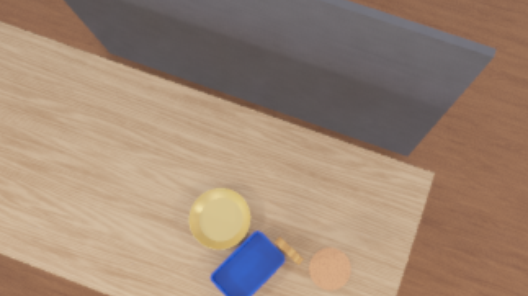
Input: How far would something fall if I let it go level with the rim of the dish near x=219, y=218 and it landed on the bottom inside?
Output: 1.9 centimetres
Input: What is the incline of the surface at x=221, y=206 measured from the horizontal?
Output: 2 degrees
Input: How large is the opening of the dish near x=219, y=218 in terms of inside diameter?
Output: 13.7 centimetres
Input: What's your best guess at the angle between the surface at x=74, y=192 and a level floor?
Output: 0 degrees
